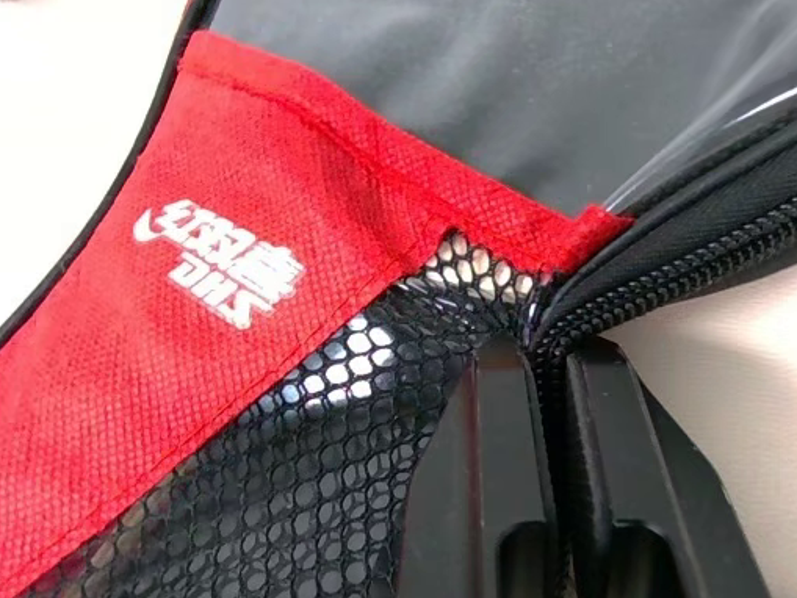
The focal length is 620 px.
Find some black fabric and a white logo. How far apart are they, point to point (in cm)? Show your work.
Black fabric: at (256, 562), depth: about 9.3 cm
White logo: at (238, 274), depth: about 10.9 cm
Gap in the image plane: about 4.5 cm
Depth gap = 10.9 - 9.3 = 1.6 cm
Straight-line distance = sqrt(gap in the image plane^2 + depth gap^2) = sqrt(4.5^2 + 1.6^2) = 4.8 cm
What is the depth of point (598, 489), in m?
0.062
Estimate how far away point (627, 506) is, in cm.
6.0
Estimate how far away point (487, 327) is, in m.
0.099
